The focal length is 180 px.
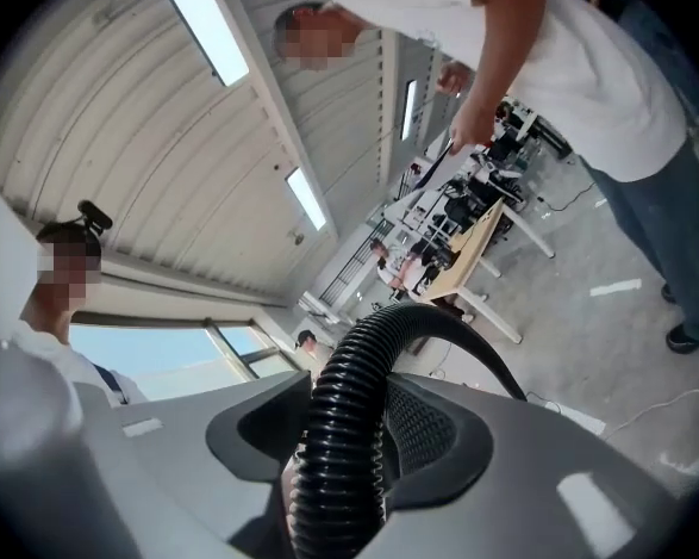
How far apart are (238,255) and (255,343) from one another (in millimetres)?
1288

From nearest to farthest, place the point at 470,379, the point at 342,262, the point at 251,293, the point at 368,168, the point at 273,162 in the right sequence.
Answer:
the point at 470,379 → the point at 273,162 → the point at 251,293 → the point at 368,168 → the point at 342,262

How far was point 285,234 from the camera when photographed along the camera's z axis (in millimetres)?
2617

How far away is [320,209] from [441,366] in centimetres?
257.2

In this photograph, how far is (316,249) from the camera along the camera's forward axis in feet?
12.421

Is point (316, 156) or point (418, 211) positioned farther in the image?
point (418, 211)

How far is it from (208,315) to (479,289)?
3.626m

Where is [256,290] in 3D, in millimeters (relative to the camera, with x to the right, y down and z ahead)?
(-1579, 179, 2858)

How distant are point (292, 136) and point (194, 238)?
54.28 inches

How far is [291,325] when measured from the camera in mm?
3054

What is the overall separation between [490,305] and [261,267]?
123.83 inches

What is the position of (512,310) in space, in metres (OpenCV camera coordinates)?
(1.521, 0.281, 1.331)

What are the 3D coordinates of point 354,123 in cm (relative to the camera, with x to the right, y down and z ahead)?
(7.3, -225.0, 213.5)

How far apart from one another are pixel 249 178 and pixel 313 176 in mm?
802

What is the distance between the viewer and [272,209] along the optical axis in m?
2.094

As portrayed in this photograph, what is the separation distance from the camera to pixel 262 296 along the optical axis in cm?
295.4

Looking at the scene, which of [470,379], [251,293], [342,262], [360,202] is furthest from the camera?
[342,262]

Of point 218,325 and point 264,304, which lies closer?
point 218,325

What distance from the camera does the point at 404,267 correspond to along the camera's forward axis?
213.2 centimetres

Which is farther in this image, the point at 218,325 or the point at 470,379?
the point at 218,325

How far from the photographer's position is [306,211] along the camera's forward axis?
2.152 meters

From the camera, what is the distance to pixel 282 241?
2.677 m

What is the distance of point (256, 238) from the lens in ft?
7.188
